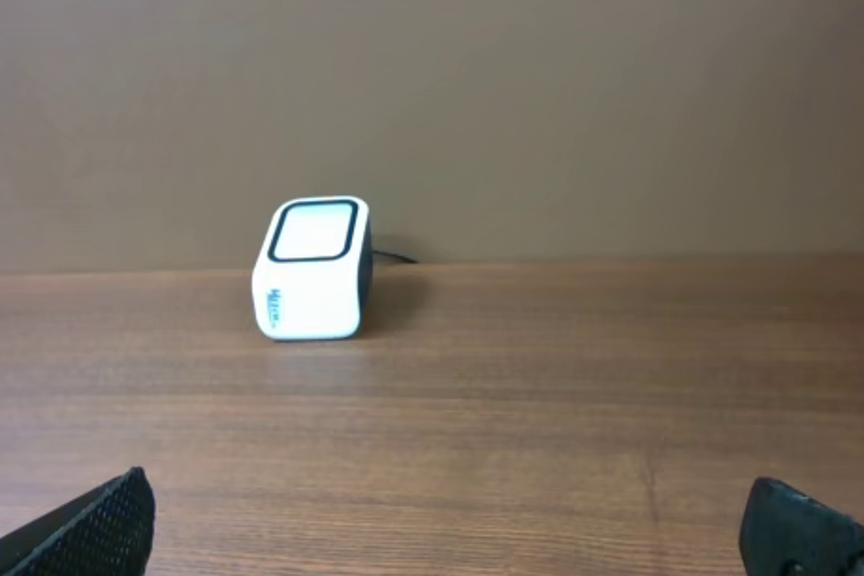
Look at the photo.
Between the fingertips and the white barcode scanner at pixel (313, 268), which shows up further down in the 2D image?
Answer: the fingertips
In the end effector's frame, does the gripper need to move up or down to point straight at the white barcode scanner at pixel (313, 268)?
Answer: down
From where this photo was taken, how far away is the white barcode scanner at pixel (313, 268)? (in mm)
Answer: 499
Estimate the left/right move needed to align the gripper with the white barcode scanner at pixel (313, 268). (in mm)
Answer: 113 left
